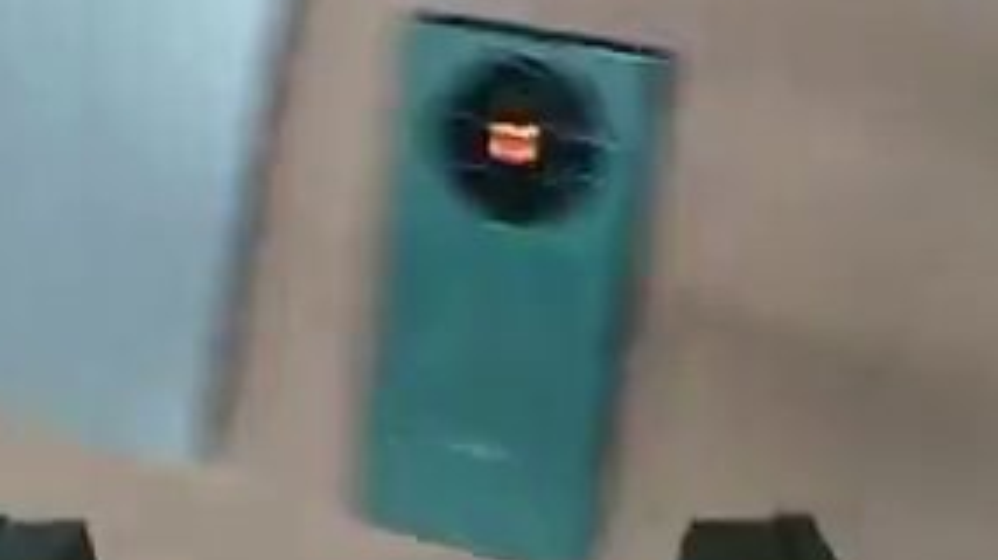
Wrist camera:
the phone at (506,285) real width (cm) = 7.3
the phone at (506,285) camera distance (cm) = 38.2
